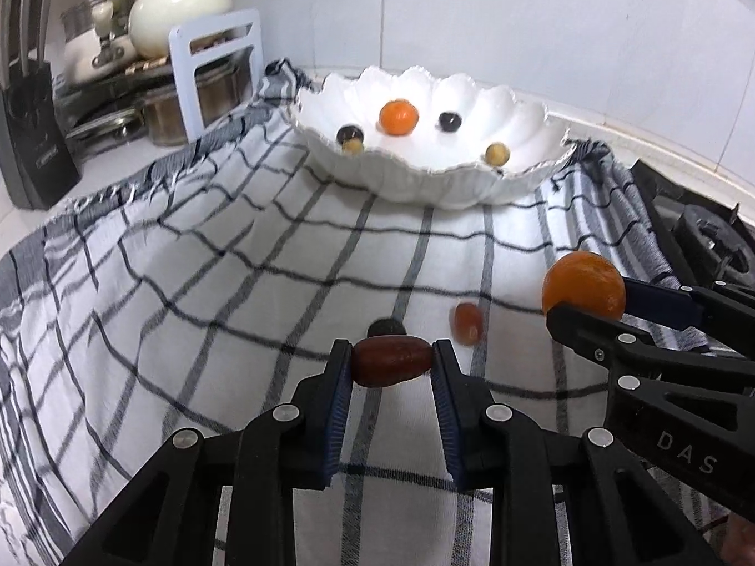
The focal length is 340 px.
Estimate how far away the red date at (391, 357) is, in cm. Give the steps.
Real span ≈ 1.8 cm
Edges: (391, 334), (393, 385)
Span in the image = sqrt((393 - 391)^2 + (385 - 334)^2) = 51 px
Depth = focal length * real span / span in the image = 340 * 1.8 / 51 = 12.0 cm
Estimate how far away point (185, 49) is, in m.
0.272
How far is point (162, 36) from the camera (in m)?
0.290
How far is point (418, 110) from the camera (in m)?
0.410
